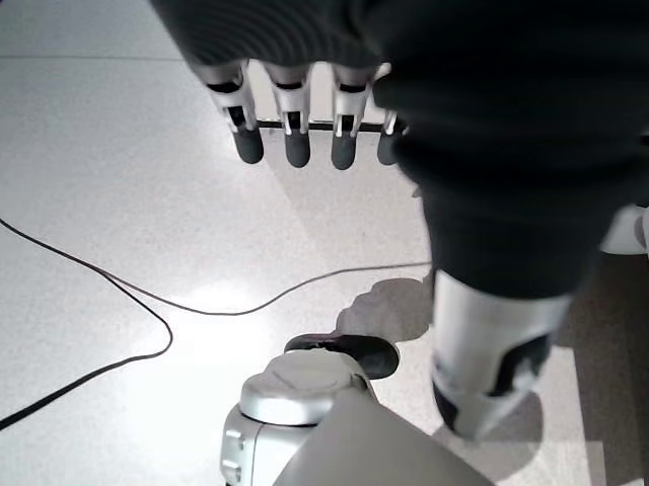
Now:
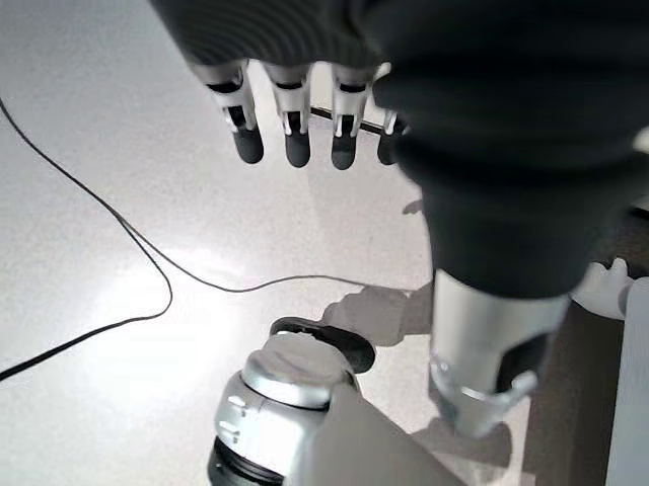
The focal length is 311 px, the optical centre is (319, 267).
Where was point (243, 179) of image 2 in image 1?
[222, 210]
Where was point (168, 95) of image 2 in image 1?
[131, 147]
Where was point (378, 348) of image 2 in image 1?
[399, 346]
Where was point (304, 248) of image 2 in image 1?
[299, 262]
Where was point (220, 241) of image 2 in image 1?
[213, 276]
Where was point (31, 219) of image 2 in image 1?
[26, 300]
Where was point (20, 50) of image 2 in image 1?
out of view
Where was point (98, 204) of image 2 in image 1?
[87, 269]
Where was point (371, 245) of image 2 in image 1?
[365, 242]
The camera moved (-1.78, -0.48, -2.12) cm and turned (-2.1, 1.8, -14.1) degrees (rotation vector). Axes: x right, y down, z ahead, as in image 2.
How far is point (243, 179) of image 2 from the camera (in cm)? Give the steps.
Match in image 1: (222, 210)
Lens distortion: small
Corrected for the turn = (222, 210) rotated by (2.1, -1.8, 14.1) degrees = (229, 174)
Shift in x = 229 − 243 = -14 px
Pixels from centre = 229 − 319 = -90 px
Depth = (focal length × move right − pixels from centre × move ahead) ÷ shift = (311 × (-1.78) − (-90) × (-2.12)) ÷ (-14) = (-553.58 − 190.8) ÷ (-14) = -744.38 ÷ (-14) = 53.2 cm
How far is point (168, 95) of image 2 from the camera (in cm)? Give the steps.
Match in image 1: (131, 147)
Lens distortion: small
Corrected for the turn = (131, 147) rotated by (2.1, -1.8, 14.1) degrees = (152, 86)
Shift in x = 152 − 168 = -16 px
Pixels from centre = 152 − 319 = -167 px
Depth = (focal length × move right − pixels from centre × move ahead) ÷ shift = (311 × (-1.78) − (-167) × (-2.12)) ÷ (-16) = (-553.58 − 354.04) ÷ (-16) = -907.62 ÷ (-16) = 56.7 cm
